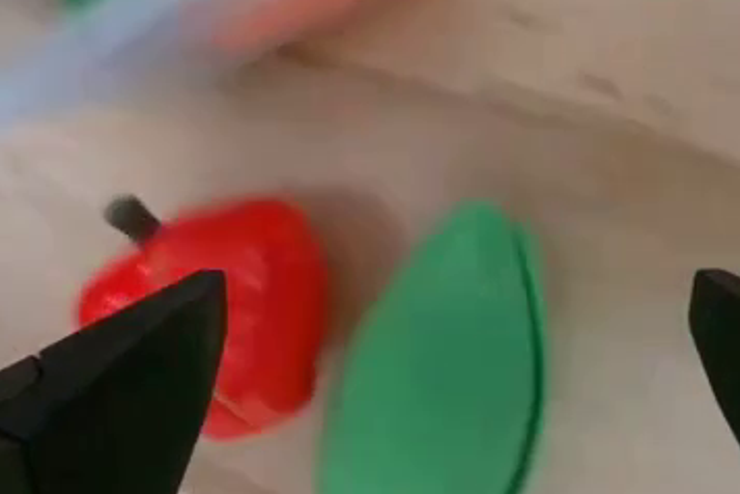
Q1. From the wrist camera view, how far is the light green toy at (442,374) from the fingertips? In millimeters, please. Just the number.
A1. 33

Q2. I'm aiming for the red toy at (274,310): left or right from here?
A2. left

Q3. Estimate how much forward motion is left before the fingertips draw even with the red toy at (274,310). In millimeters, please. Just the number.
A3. 31

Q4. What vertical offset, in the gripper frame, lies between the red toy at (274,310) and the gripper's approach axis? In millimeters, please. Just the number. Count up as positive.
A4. -22

